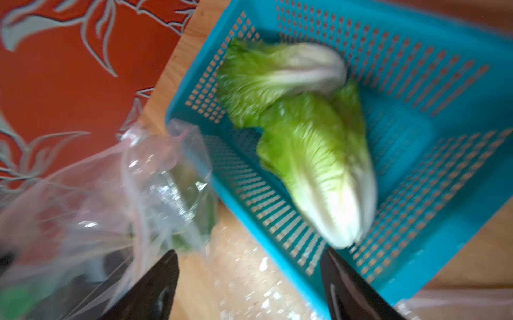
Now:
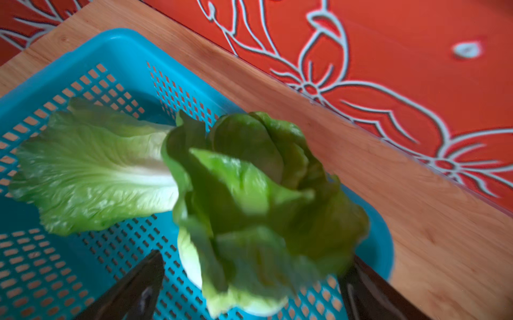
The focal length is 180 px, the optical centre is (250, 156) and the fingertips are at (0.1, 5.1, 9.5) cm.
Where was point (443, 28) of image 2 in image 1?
out of view
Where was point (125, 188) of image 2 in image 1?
[275, 89]
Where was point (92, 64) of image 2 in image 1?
[239, 12]
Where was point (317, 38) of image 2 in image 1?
out of view
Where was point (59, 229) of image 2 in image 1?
[238, 123]
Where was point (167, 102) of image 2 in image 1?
[287, 30]
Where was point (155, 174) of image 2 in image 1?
[296, 73]
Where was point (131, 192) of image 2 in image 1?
[279, 92]
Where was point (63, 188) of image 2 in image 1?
[239, 95]
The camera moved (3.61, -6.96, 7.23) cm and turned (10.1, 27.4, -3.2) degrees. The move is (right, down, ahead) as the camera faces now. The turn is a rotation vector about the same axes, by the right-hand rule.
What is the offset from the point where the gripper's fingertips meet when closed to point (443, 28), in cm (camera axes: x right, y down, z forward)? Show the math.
In image 1: out of view, so can't triangulate
Estimated depth ≈ 17.4 cm
Right of the camera ≈ 18.8 cm
Down from the camera ≈ -11.6 cm
Offset = (right, down, depth) - fingertips = (18.8, -11.6, 17.4) - (0.1, 5.1, 9.5) = (18.7, -16.7, 7.9) cm
Is that point where the fingertips would close? no
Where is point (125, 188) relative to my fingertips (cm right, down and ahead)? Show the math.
In image 1: (275, 89)
Lens distortion: small, but non-square pixels can throw off triangulation
Estimated depth ≈ 16.7 cm
Right of the camera ≈ -11.7 cm
Down from the camera ≈ 2.8 cm
Offset = (right, down, depth) - fingertips = (-11.7, 2.8, 16.7) - (0.1, 5.1, 9.5) = (-11.8, -2.3, 7.2) cm
Is that point where the fingertips would close? no
